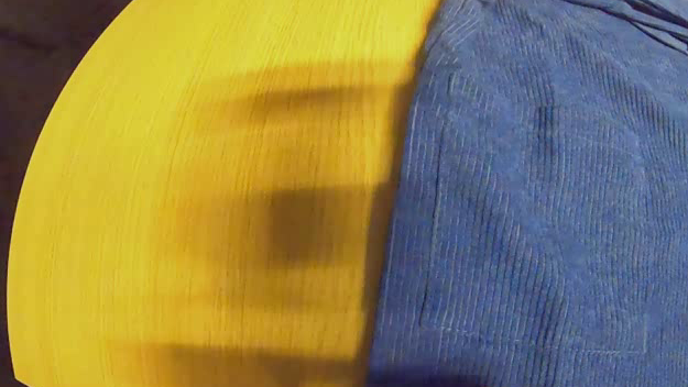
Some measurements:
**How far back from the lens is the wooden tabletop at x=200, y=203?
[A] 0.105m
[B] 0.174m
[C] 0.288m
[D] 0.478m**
B

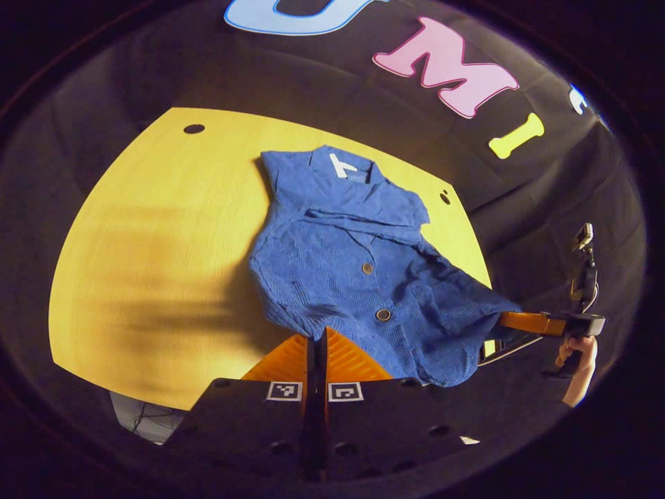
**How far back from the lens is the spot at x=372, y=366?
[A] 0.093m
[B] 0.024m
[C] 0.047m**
A

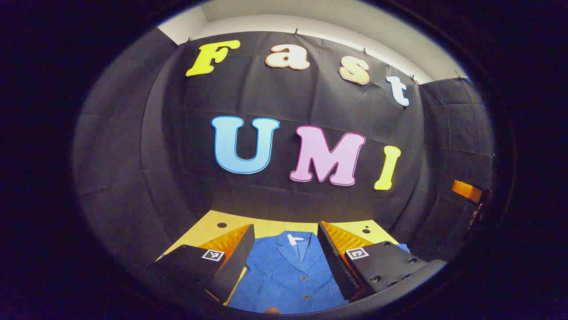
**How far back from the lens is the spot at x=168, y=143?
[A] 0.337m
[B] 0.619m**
B

